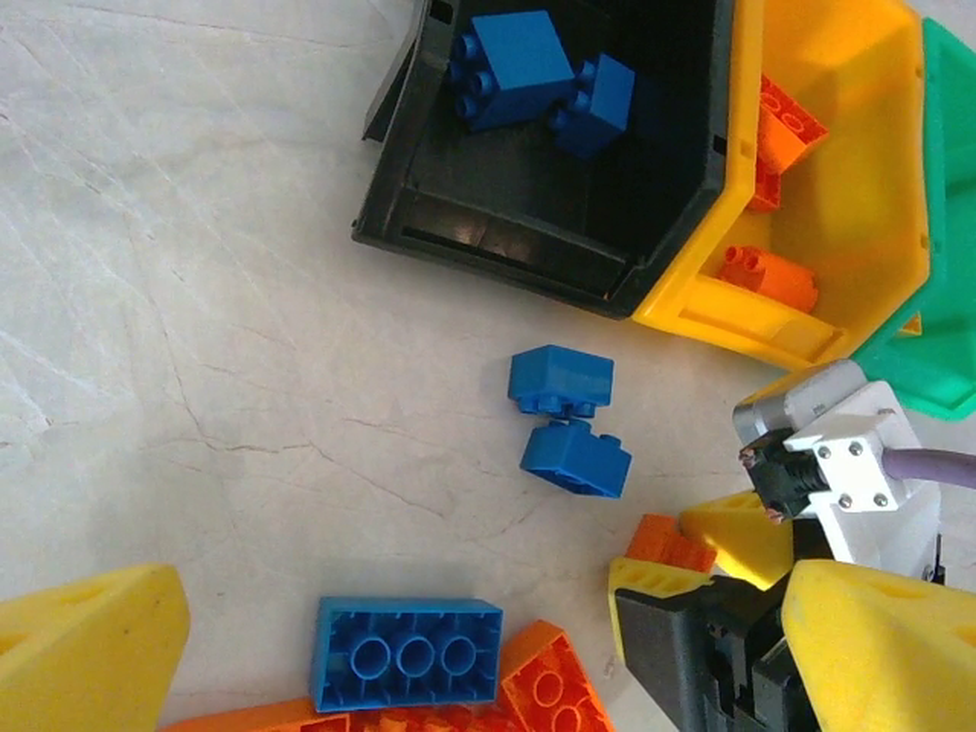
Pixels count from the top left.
Q: Would a move to the left bring the gripper in line with the yellow-orange rectangular plastic bin located at [870, 138]? Reply YES or NO.
A: NO
Q: I need the offset from my fingertips to the black rectangular plastic bin located at [504, 260] along my own left/right, up/down and forward/back axes. Reply in plain English.
A: The gripper-frame move from the fingertips to the black rectangular plastic bin located at [504, 260] is 0.009 m to the right, 0.009 m up and 0.155 m forward.
Q: Quick one: in the hand's frame, is the yellow-orange rectangular plastic bin located at [870, 138] up or down from the tool line, and how far? Reply in plain English.
A: Looking through the wrist camera, the vertical separation between the gripper's forward line and the yellow-orange rectangular plastic bin located at [870, 138] is 0.046 m up.
Q: How much distance separates the camera from the yellow-orange rectangular plastic bin located at [870, 138]? Reply in plain English.
A: From the lens, the yellow-orange rectangular plastic bin located at [870, 138] is about 0.295 m away.
